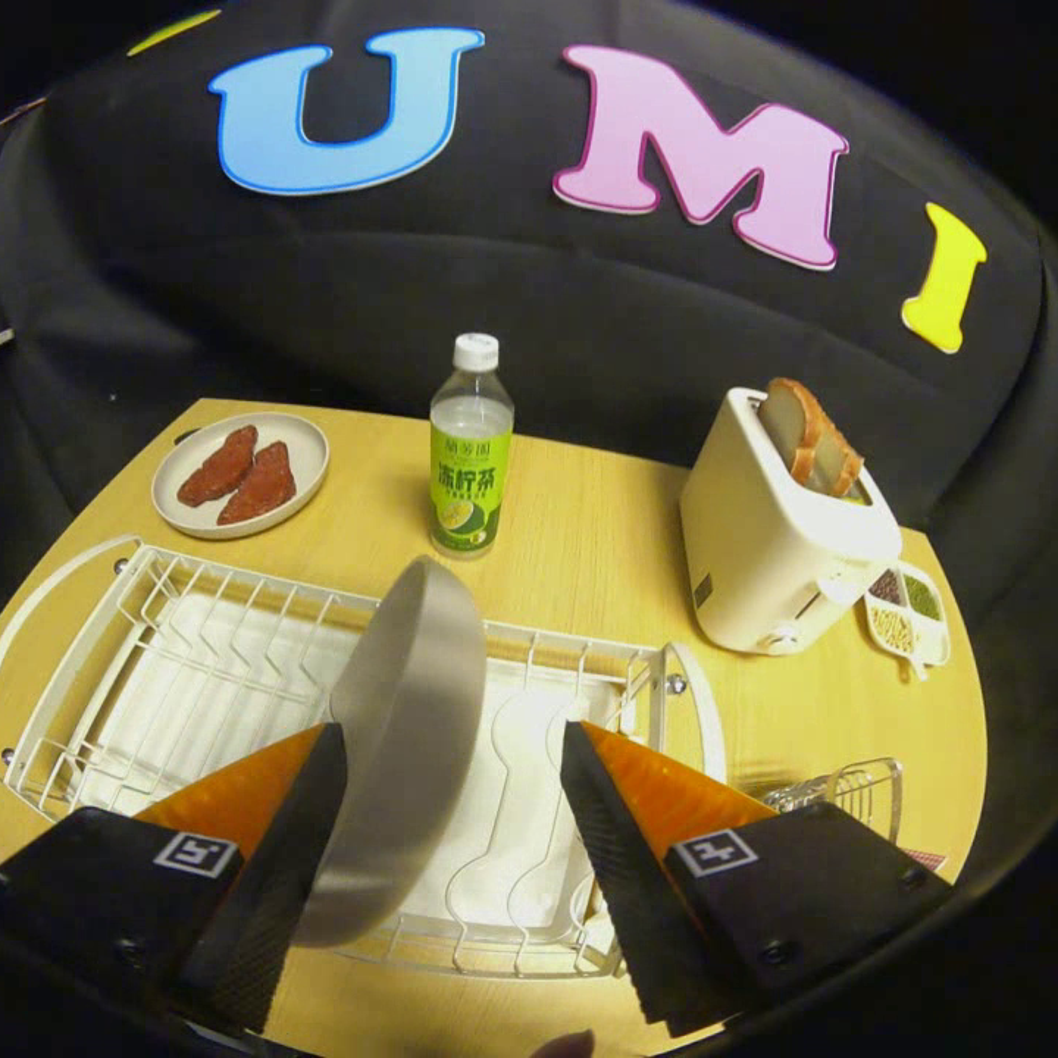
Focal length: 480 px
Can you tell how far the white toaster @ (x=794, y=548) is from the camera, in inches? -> 10.2 in
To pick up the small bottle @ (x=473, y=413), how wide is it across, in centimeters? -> 5.4 cm
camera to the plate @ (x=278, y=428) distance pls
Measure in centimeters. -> 51.2 cm
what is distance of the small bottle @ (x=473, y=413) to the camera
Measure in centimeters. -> 30.7 cm
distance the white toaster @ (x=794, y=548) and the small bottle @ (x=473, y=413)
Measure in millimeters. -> 236 mm
